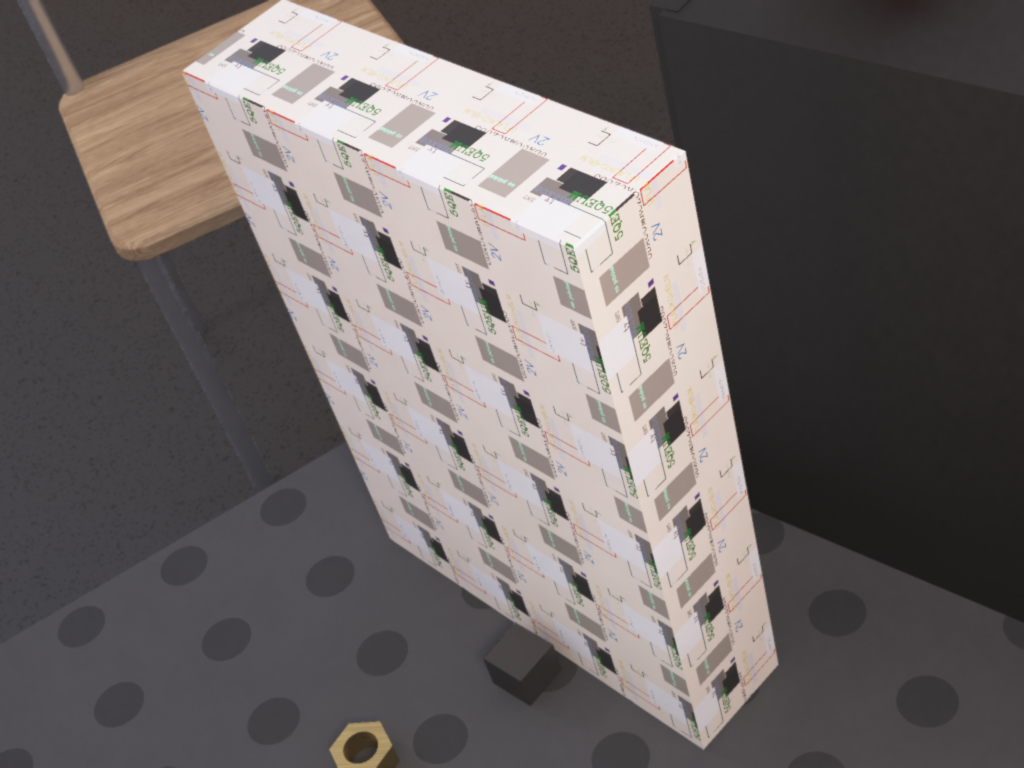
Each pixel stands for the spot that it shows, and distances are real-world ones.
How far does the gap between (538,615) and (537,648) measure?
1.7cm

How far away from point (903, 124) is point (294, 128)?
21.2cm

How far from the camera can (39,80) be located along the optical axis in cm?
307.5

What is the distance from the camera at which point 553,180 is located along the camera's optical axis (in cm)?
49.3

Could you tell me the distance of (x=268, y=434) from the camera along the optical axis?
2.22 m

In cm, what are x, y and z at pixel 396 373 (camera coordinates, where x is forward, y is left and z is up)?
(63.8, 4.8, 0.4)

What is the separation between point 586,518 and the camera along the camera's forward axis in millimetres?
595

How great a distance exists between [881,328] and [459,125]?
0.19 metres

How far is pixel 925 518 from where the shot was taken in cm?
67.1

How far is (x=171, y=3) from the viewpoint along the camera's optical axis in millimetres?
3173

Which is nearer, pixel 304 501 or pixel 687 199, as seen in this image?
pixel 687 199

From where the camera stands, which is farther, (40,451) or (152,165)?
(40,451)

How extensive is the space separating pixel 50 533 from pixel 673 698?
168.7 centimetres

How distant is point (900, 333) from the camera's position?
59.7cm

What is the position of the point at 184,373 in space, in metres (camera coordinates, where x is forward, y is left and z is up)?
(2.355, 0.498, 0.016)

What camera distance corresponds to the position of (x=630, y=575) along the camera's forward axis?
1.973 feet

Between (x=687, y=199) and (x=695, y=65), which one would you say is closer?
(x=687, y=199)
